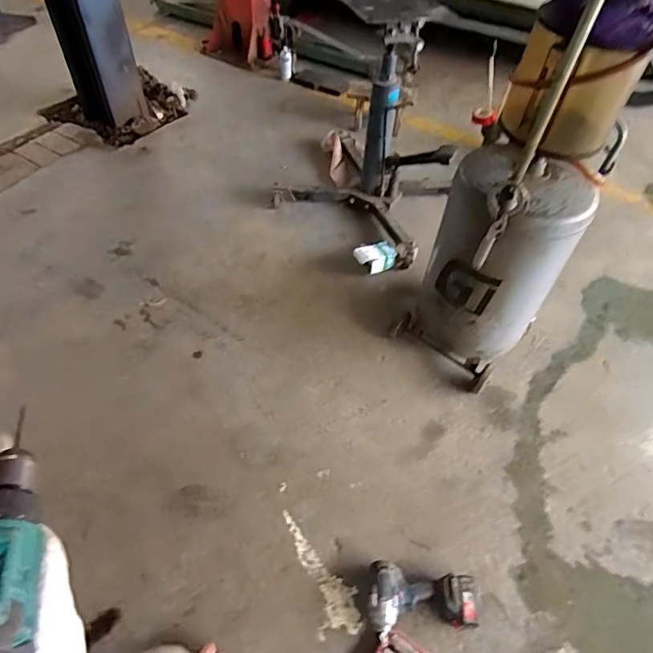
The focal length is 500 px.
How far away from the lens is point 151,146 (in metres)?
2.591

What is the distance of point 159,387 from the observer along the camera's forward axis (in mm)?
1653

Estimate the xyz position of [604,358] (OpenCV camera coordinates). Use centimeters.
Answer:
(101.3, 11.5, 180.5)

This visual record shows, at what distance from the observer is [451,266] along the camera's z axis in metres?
1.442

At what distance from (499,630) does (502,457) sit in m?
0.477

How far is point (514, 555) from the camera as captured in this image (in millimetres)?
1371

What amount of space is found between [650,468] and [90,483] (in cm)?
168.2

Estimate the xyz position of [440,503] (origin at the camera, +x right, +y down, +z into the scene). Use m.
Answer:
(0.336, 0.520, 1.456)

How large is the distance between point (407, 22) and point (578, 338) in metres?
1.306

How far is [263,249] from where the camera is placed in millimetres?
2083

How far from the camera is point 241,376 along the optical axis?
169.3 centimetres

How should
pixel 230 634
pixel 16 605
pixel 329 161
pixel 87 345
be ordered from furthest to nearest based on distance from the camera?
1. pixel 329 161
2. pixel 87 345
3. pixel 230 634
4. pixel 16 605

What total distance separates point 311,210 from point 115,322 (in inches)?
37.30

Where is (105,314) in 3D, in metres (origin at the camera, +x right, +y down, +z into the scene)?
(-0.811, -0.046, 1.818)

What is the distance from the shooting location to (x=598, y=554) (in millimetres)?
1392

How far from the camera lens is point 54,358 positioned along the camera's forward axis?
5.485ft

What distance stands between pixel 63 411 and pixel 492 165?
57.38 inches

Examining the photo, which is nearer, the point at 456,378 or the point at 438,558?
the point at 438,558

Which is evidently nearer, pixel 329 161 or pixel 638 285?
pixel 638 285

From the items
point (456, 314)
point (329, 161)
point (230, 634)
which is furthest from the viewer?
point (329, 161)

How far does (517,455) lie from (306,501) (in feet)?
2.220

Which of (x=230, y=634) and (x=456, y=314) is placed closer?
(x=230, y=634)

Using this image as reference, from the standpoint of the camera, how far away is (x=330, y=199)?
2.212 metres
